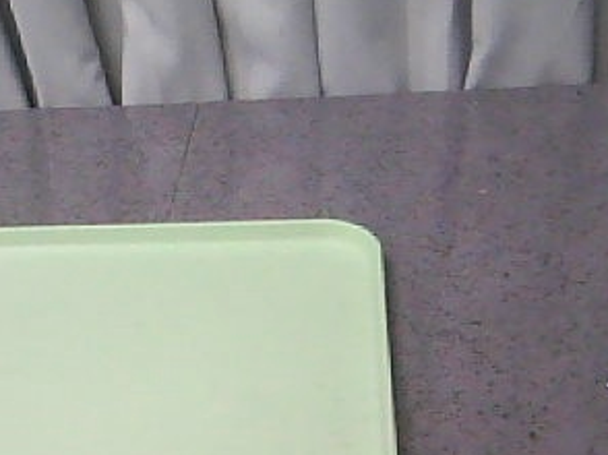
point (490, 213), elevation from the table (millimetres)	0
